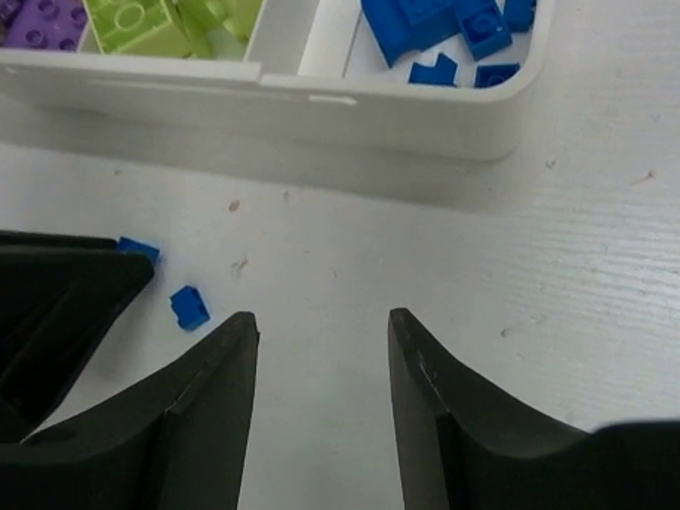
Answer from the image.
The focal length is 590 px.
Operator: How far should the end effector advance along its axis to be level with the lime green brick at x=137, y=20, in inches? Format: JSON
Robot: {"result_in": 5.7}
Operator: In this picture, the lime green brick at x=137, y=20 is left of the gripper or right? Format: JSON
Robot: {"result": "left"}
